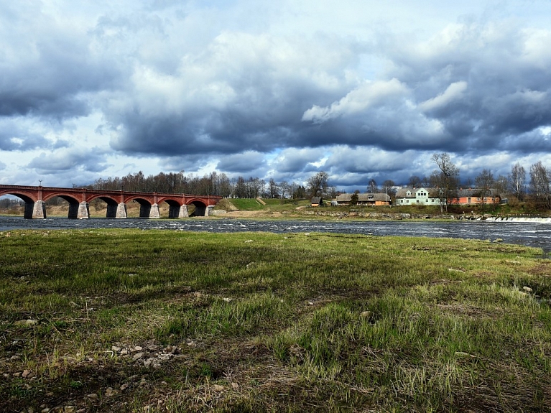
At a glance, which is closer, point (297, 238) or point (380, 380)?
point (380, 380)

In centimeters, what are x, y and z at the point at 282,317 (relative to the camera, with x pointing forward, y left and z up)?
(647, -15, -232)

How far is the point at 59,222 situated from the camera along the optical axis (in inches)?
2872

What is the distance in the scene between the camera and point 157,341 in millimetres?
5217

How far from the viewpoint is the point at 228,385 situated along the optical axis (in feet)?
12.8

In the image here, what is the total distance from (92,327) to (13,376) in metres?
1.67

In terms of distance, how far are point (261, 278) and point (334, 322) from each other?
4.47 metres

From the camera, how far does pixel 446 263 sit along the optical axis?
47.2 ft

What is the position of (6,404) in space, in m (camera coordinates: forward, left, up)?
(3.44, 2.97, -2.20)

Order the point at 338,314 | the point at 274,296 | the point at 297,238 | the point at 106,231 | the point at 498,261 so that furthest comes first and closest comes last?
1. the point at 106,231
2. the point at 297,238
3. the point at 498,261
4. the point at 274,296
5. the point at 338,314

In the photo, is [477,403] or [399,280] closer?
[477,403]

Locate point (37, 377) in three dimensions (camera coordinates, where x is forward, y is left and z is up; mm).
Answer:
(4002, 3058, -2206)

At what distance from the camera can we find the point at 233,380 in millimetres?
4035

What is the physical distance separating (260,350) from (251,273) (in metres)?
6.16

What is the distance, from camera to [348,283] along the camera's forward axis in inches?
387

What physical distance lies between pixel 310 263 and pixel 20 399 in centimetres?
1086

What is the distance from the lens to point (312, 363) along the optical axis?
4.47 meters

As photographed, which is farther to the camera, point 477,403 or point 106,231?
point 106,231

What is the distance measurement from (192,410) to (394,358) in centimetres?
295

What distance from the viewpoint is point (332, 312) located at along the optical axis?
260 inches

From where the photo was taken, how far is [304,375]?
164 inches

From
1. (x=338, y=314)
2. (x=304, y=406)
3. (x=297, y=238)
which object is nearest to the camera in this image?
(x=304, y=406)

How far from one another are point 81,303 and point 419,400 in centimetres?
701
